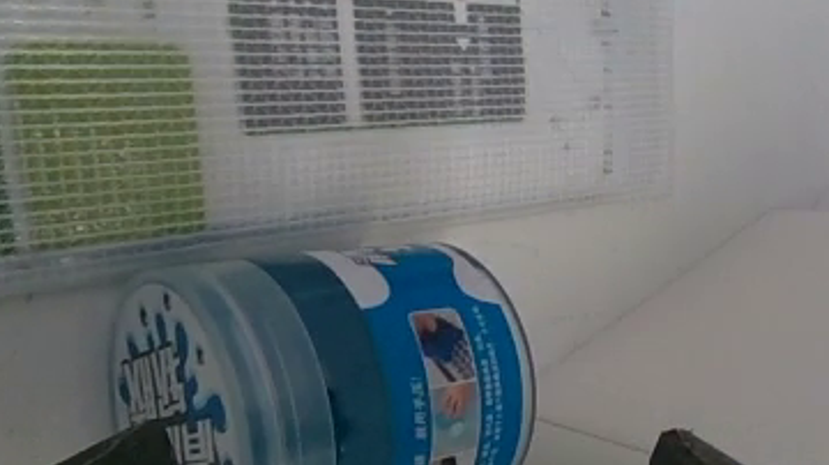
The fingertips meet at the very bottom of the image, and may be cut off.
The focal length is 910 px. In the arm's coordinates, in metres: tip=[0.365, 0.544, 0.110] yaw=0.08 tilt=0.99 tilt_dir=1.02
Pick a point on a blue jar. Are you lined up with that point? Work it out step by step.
Blue jar: pixel (321, 413)
Spot straight below the gripper: (334, 422)
Gap right in the picture: about -0.003 m
Gap up in the picture: about 0.002 m
Picture right, in the arm's axes = (cos(yaw), sin(yaw)) = (cos(0.08), sin(0.08)) = (0.997, 0.080)
Picture up, in the arm's axes = (-sin(yaw), cos(yaw)) = (-0.080, 0.997)
Move = gap right * picture right + gap up * picture up = -0.003 * (0.997, 0.080) + 0.002 * (-0.080, 0.997) = (-0.003, 0.002) m
New position = tip + move = (0.365, 0.544) + (-0.003, 0.002) = (0.362, 0.546) m
Length of the move = sqrt((-0.003)^2 + 0.002^2) = 0.004 m
Lined up (within 0.02 m)? 0.004 < 0.02, so yes
